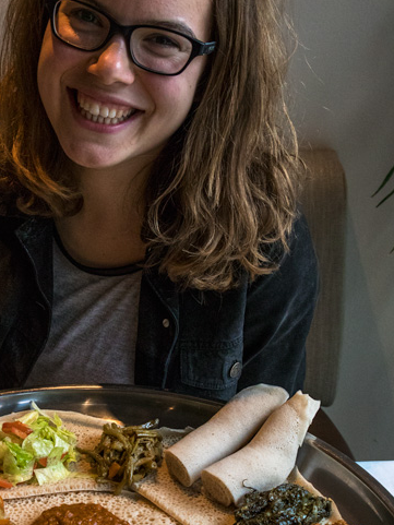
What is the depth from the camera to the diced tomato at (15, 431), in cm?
78.2
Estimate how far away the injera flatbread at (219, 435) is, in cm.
76.2
